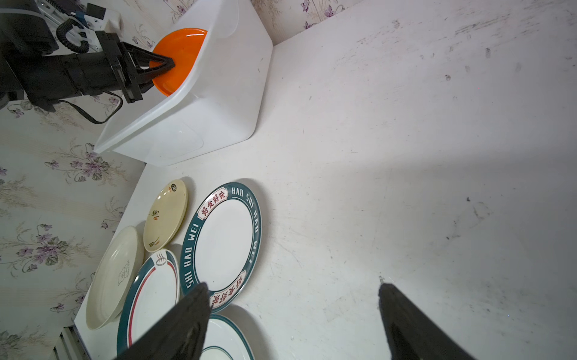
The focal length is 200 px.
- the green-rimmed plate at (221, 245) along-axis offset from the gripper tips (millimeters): 182
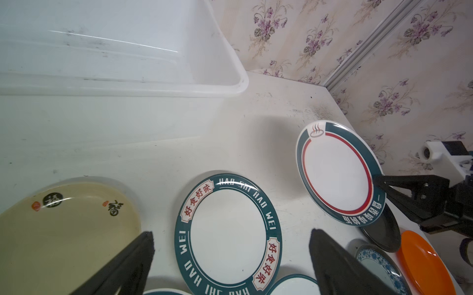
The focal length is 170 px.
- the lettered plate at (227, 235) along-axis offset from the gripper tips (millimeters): 116
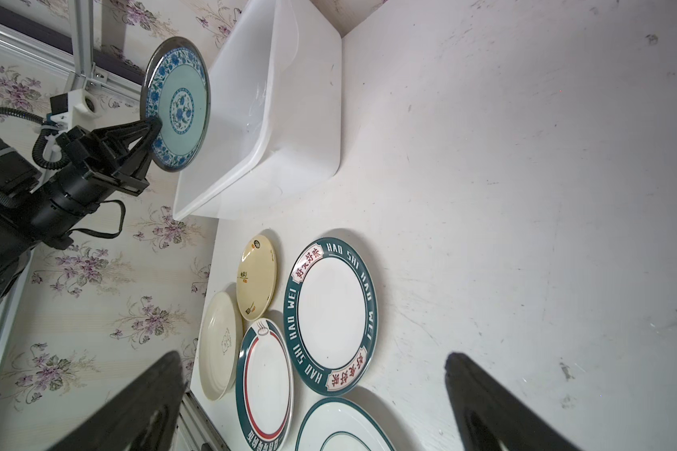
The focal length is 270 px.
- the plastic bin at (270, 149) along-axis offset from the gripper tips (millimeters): 255
